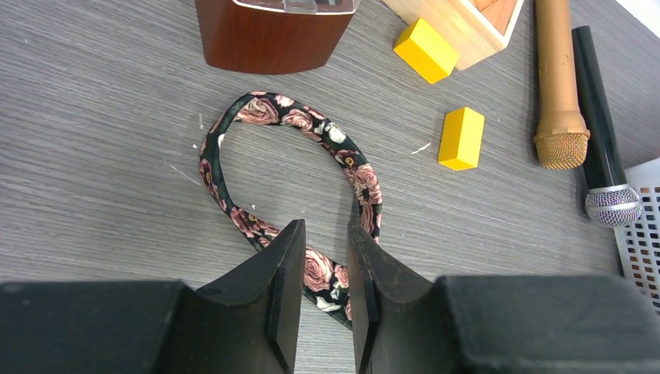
Prompt: If the robot was trying to centre the white basket @ [638, 241], did its aim overshoot to the right?
Response: no

Prompt: Suppose you trimmed away the right half of the picture. Would most of the white basket @ [638, 241] remain?
Response: no

